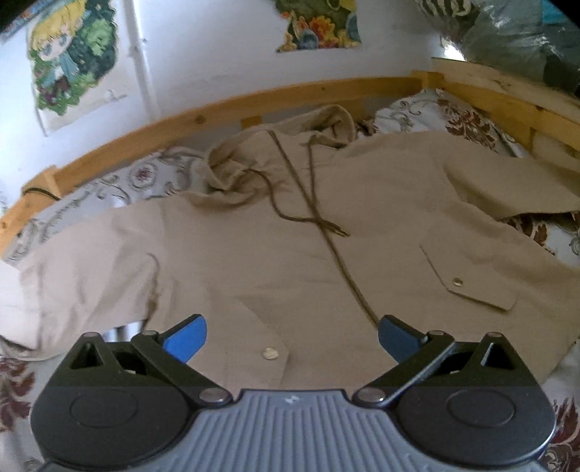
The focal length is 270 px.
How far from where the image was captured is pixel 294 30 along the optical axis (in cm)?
47.2

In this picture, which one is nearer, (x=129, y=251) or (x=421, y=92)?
(x=129, y=251)

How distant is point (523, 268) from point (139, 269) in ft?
1.659

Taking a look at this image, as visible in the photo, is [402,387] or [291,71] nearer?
[402,387]

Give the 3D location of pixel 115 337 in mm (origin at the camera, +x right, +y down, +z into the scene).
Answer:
(-203, 97, 250)

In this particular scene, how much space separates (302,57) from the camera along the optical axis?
0.518m

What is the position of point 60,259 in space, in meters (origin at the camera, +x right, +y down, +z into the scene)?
(-0.323, 0.009, 0.273)

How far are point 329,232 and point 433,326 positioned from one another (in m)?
0.195

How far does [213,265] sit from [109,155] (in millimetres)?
373

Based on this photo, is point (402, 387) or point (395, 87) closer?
point (402, 387)

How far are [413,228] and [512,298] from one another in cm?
17.5

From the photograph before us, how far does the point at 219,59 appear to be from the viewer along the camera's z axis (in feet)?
1.536

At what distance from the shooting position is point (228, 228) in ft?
1.313

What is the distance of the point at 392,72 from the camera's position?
591mm

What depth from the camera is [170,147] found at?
48.7 cm

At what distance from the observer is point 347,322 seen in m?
0.278

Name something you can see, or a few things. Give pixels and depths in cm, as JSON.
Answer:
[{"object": "beige hooded jacket", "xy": [290, 261], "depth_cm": 34.8}, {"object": "patterned bedsheet", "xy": [152, 174], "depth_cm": 43.3}]

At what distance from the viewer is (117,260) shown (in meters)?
0.314
